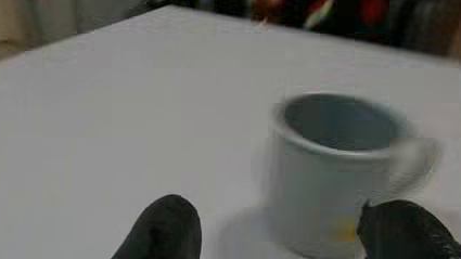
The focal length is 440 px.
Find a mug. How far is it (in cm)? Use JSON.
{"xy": [345, 154], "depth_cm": 22.7}
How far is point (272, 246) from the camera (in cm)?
29.0
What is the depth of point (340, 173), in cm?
23.1
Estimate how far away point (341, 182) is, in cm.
23.3
